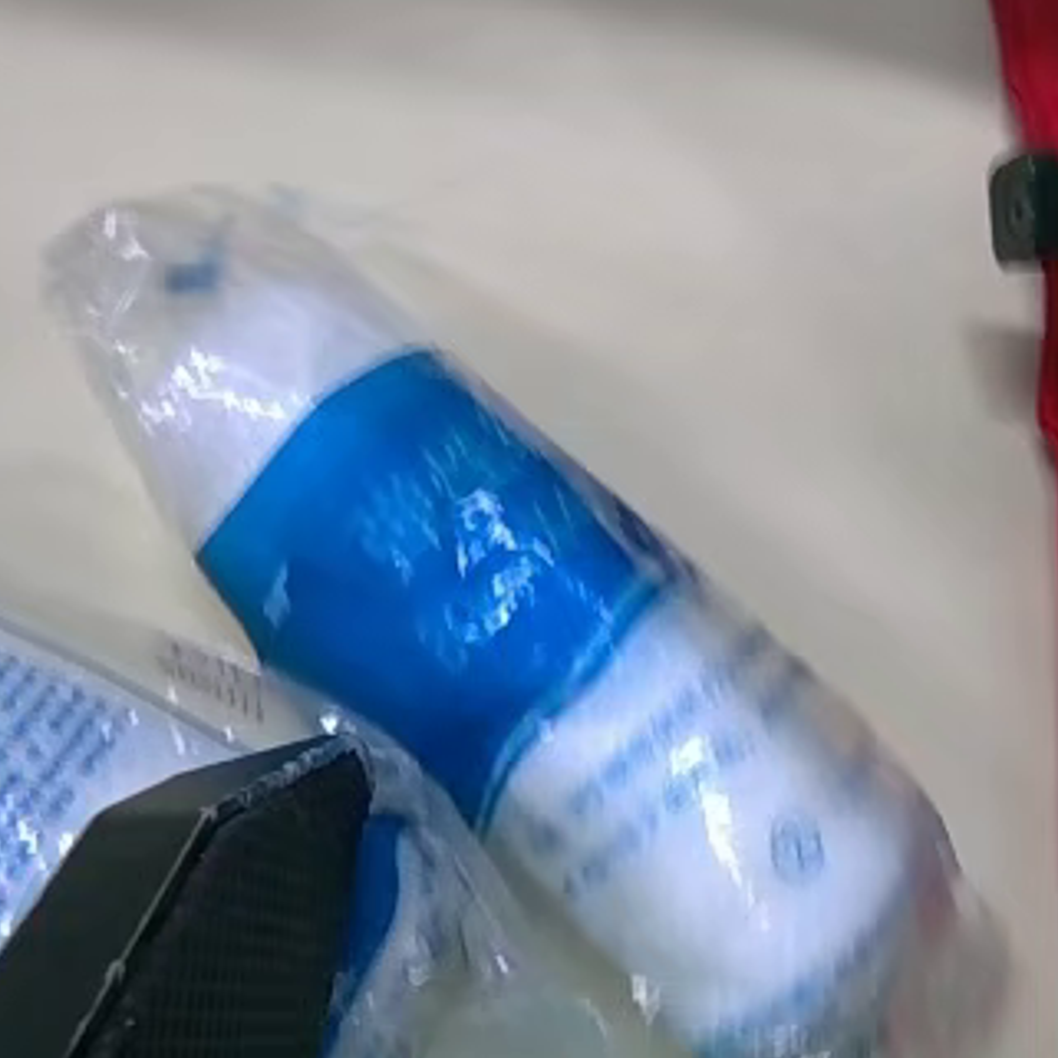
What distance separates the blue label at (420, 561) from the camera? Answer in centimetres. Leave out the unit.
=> 13.5
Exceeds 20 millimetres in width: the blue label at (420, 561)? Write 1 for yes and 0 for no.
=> 1
